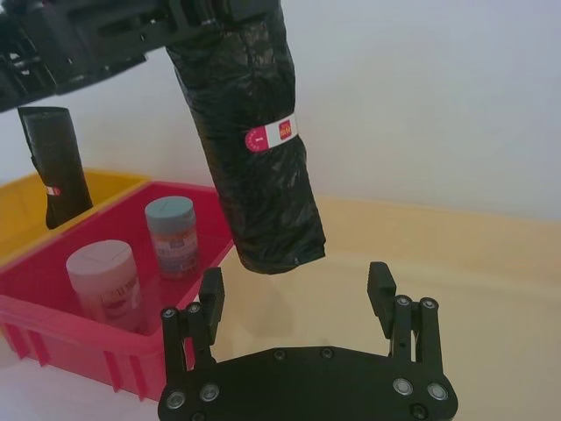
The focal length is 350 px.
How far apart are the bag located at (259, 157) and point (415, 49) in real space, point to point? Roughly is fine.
0.25 meters.
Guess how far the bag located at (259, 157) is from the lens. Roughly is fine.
0.15 meters.
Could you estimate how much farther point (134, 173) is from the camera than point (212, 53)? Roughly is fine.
0.40 meters.
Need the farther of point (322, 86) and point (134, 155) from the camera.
Point (134, 155).
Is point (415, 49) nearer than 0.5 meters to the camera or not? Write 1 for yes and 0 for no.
1
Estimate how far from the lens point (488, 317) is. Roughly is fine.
0.33 meters.
